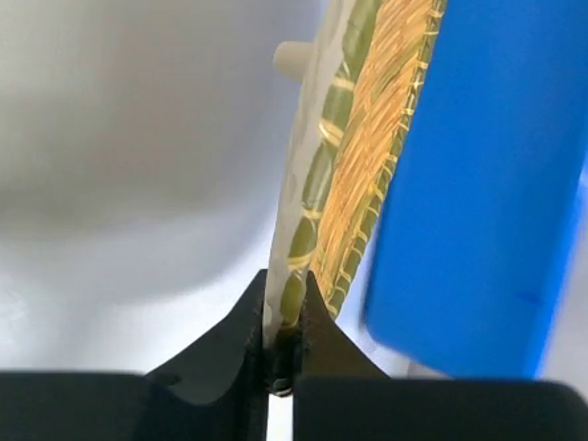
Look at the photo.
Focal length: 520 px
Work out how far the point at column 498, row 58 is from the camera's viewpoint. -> Its depth is about 36.4 centimetres.
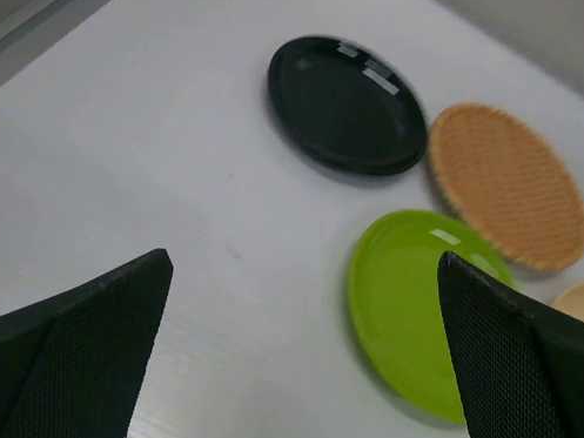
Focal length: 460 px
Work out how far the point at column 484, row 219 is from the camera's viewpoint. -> Its depth is about 36.8 centimetres.
